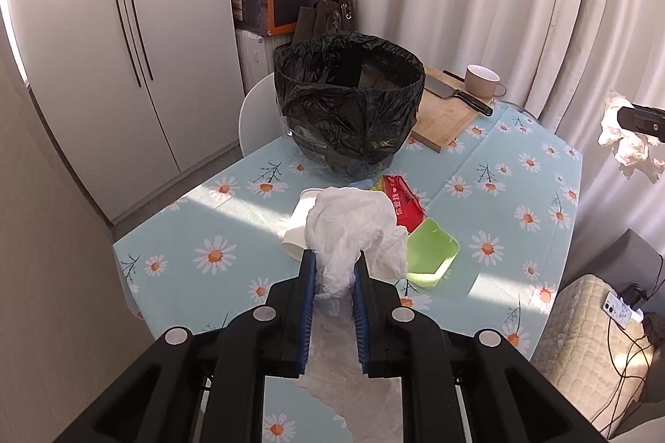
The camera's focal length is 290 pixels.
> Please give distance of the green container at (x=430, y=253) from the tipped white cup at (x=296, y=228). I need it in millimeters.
Approximately 194 mm.
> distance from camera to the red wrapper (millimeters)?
I'd say 429 mm.
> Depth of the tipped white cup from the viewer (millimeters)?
I'd say 373 mm.
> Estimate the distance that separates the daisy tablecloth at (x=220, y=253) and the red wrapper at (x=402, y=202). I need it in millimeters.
That's roughly 284 mm.
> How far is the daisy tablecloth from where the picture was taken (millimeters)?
Around 396 mm.
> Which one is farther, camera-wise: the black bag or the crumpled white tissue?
The black bag is further.
